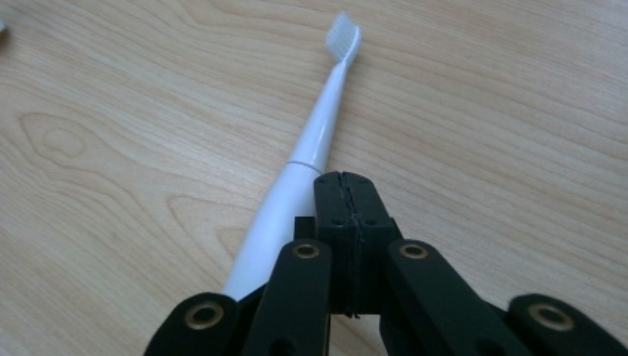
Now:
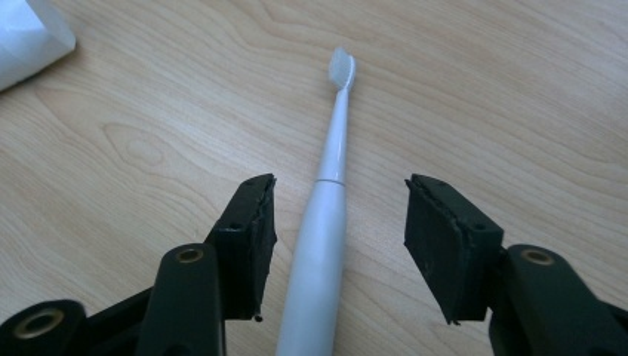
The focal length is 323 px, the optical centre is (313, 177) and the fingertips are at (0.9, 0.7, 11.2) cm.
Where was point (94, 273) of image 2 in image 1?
out of view
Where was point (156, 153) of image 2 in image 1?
[77, 143]
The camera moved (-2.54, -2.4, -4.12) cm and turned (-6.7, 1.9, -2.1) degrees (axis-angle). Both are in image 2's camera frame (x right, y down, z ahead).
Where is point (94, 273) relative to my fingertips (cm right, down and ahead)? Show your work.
Match in image 1: out of view, so can't triangulate
Estimated depth ≈ 16.8 cm
Right of the camera = (x − centre x) × depth / focal length = (94 − 313) × 16.8 / 323 = -11.4 cm
Down from the camera = (y − centre y) × depth / focal length = (273 − 177) × 16.8 / 323 = 5.0 cm
Offset = (right, down, depth) − fingertips = (-11.4, 5.0, 16.8) − (0.9, 0.7, 11.2) = (-12.3, 4.3, 5.6) cm
Between the fingers? no
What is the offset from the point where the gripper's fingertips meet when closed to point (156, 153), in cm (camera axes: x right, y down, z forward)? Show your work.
Match in image 1: (77, 143)
Lens distortion: small
With the camera's turn undone = (77, 143) rotated by (6.7, -1.9, 2.1) degrees = (57, 93)
Disparity in x = 57 − 156 = -99 px
Pixels from centre = 57 − 313 = -256 px
Depth = (focal length × move right − pixels from centre × move ahead) / disparity = (323 × (-2.54) − (-256) × (-4.12)) / (-99) = (-820.42 − 1054.72) / (-99) = -1875.14 / (-99) = 18.9 cm
Right of the camera = (x − centre x) × depth / focal length = (156 − 313) × 18.9 / 323 = -9.2 cm
Down from the camera = (y − centre y) × depth / focal length = (153 − 177) × 18.9 / 323 = -1.4 cm
Offset = (right, down, depth) − fingertips = (-9.2, -1.4, 18.9) − (0.9, 0.7, 11.2) = (-10.1, -2.1, 7.7) cm
Between the fingers? no
